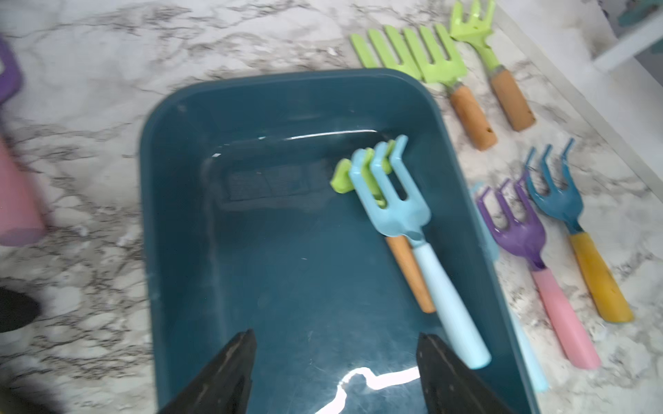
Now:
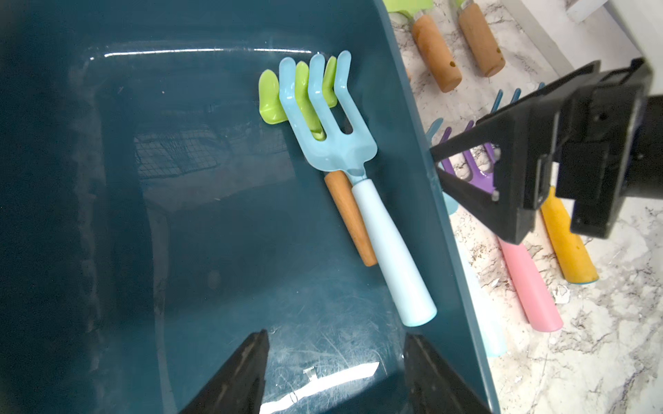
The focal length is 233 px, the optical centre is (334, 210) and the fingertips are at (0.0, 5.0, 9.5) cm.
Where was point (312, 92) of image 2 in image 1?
[373, 165]
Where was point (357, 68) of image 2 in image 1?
[411, 144]
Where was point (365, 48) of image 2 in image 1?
[418, 128]
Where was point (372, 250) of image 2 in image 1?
[430, 301]
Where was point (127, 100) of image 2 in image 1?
[237, 181]
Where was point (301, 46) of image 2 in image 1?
[364, 126]
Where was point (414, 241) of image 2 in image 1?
[466, 291]
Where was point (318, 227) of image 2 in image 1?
[382, 279]
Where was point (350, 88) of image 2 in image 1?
[404, 159]
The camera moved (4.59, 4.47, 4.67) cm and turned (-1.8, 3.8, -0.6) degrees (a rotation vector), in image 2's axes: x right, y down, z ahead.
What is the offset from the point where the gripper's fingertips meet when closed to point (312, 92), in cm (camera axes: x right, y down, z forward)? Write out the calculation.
Match in image 1: (373, 165)
Lens distortion: small
Corrected for the turn = (373, 165) rotated by (1.8, -3.8, 0.6) degrees = (358, 158)
Disparity in y = 158 - 92 = 66 px
Pixels from centre = 158 - 210 = -52 px
Depth = (focal length * move down - pixels from centre * move ahead) / disparity = (233 * 4.47 - (-52) * 4.67) / 66 = (1041.51 - (-242.84)) / 66 = 1284.35 / 66 = 19.5 cm
Right of the camera ≈ -1.8 cm
Down from the camera ≈ -9.3 cm
Offset = (right, down, depth) - fingertips = (-1.8, -9.3, 19.5) - (0.0, 5.0, 9.5) = (-1.8, -14.3, 10.0) cm
Would closing now pinch that exact spot? no
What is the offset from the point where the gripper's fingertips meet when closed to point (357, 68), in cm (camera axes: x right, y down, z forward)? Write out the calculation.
Match in image 1: (411, 144)
Lens distortion: small
Corrected for the turn = (411, 144) rotated by (1.8, -3.8, 0.6) degrees = (396, 138)
Disparity in y = 138 - 68 = 70 px
Pixels from centre = 138 - 210 = -72 px
Depth = (focal length * move down - pixels from centre * move ahead) / disparity = (233 * 4.47 - (-72) * 4.67) / 70 = (1041.51 - (-336.24)) / 70 = 1377.75 / 70 = 19.7 cm
Right of the camera ≈ 2.0 cm
Down from the camera ≈ -11.4 cm
Offset = (right, down, depth) - fingertips = (2.0, -11.4, 19.7) - (0.0, 5.0, 9.5) = (2.0, -16.4, 10.2) cm
Would closing now pinch that exact spot? no
